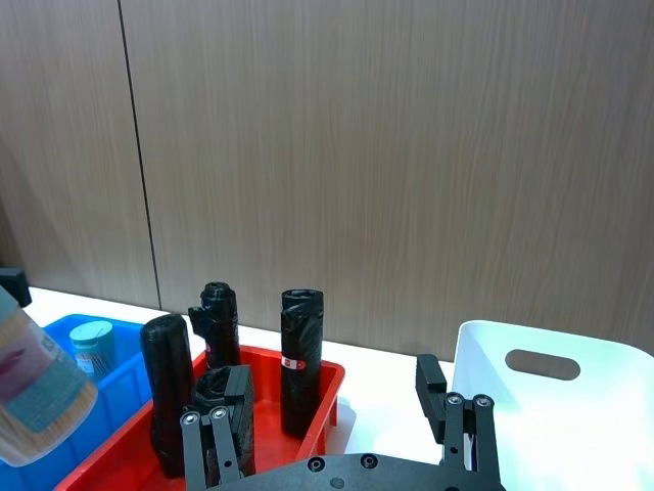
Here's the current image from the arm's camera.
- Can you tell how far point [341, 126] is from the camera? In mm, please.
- 546 mm.
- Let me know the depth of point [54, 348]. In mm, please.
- 190 mm.
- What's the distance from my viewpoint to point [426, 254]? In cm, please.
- 56.2 cm.
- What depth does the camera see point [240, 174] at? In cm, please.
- 61.5 cm.
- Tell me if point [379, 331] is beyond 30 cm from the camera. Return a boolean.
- True
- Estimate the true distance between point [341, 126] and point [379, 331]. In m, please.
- 0.311 m.
